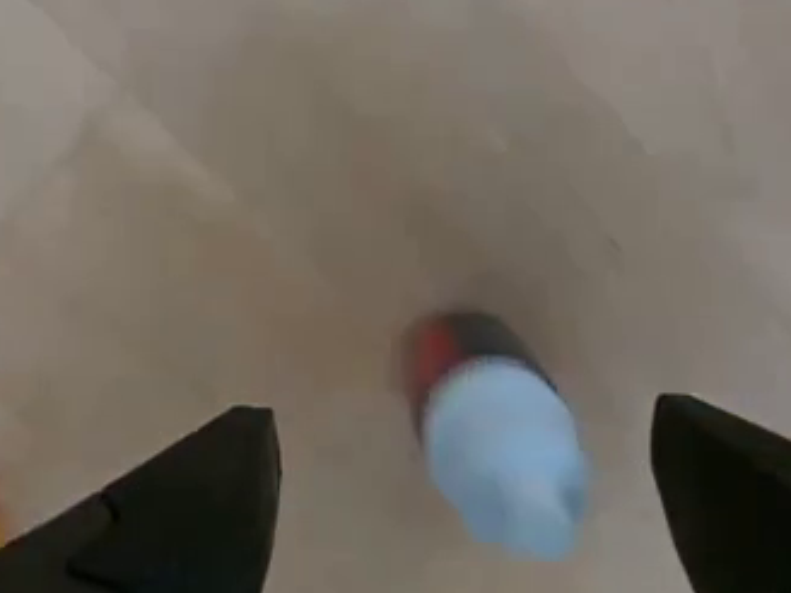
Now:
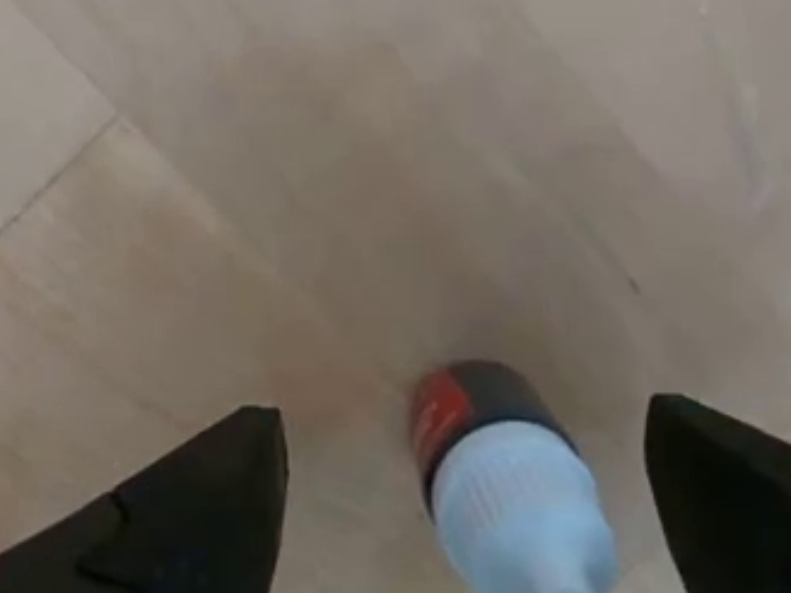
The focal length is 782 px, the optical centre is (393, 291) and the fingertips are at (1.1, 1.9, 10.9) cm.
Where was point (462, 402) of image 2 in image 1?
[451, 351]
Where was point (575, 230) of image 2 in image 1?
[554, 189]
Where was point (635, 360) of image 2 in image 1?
[614, 309]
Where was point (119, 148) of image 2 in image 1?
[121, 123]
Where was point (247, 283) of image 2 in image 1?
[244, 245]
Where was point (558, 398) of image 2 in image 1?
[540, 342]
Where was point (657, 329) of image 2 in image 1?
[635, 281]
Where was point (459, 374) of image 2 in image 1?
[448, 325]
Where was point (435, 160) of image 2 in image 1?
[419, 128]
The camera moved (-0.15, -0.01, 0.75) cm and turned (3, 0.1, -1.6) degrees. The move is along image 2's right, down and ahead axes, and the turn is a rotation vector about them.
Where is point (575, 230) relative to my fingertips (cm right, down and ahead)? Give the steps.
Same point in image 1: (554, 189)
Lens distortion: small
Without the rotation = (554, 189) rotated by (-3, -0.1, 1.6) degrees = (554, 235)
Disparity in x = 554 - 575 = -21 px
Pixels from centre = 554 - 393 = 161 px
Depth = (focal length * move right - pixels from centre * move ahead) / disparity = (782 * (-0.15) - 161 * 0.75) / (-21) = (-117.3 - 120.75) / (-21) = -238.05 / (-21) = 11.3 cm
Right of the camera = (x - centre x) * depth / focal length = (575 - 393) * 11.3 / 782 = 2.6 cm
Down from the camera = (y - centre y) * depth / focal length = (230 - 291) * 11.3 / 782 = -0.9 cm
From the fingertips = (right, down, depth) - fingertips = (2.6, -0.9, 11.3) - (1.1, 1.9, 10.9) = (1.5, -2.8, 0.4) cm
If I closed now, would that point be between the fingertips? no
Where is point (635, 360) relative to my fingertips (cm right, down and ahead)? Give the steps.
Same point in image 1: (614, 309)
Lens distortion: small
Without the rotation = (614, 309) rotated by (-3, -0.1, 1.6) degrees = (612, 356)
Disparity in x = 612 - 635 = -23 px
Pixels from centre = 612 - 393 = 219 px
Depth = (focal length * move right - pixels from centre * move ahead) / disparity = (782 * (-0.15) - 219 * 0.75) / (-23) = (-117.3 - 164.25) / (-23) = -281.55 / (-23) = 12.2 cm
Right of the camera = (x - centre x) * depth / focal length = (635 - 393) * 12.2 / 782 = 3.8 cm
Down from the camera = (y - centre y) * depth / focal length = (360 - 291) * 12.2 / 782 = 1.1 cm
From the fingertips = (right, down, depth) - fingertips = (3.8, 1.1, 12.2) - (1.1, 1.9, 10.9) = (2.7, -0.8, 1.3) cm
If I closed now, would that point be between the fingertips? maybe
